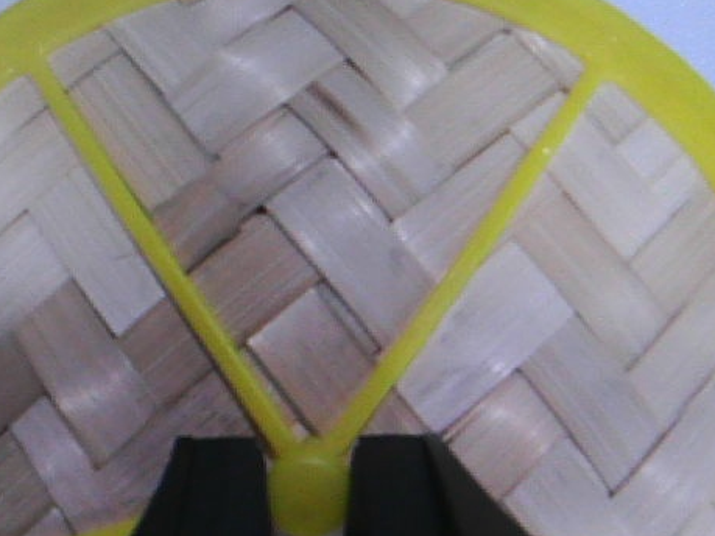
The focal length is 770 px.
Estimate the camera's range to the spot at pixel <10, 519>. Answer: around 4.7 inches
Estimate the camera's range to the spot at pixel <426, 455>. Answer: around 4.2 inches
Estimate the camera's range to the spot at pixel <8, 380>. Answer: around 4.8 inches
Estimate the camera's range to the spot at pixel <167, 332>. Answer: around 4.8 inches
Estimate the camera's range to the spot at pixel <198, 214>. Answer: around 4.9 inches
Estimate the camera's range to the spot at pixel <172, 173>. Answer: around 5.0 inches
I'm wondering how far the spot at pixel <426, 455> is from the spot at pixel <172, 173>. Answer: around 2.4 inches
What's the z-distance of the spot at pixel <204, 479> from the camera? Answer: around 3.8 inches
